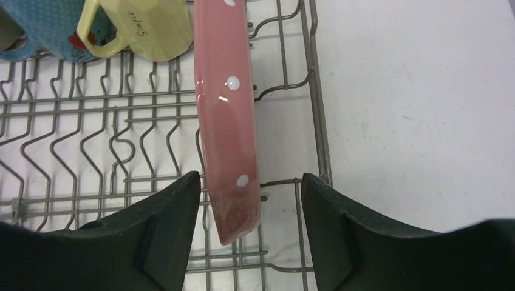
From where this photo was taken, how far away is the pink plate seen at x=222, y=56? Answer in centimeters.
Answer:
12.4 centimeters
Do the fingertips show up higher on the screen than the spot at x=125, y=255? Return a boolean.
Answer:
True
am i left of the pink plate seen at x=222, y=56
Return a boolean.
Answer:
False
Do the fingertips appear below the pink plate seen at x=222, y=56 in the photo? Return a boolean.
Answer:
True
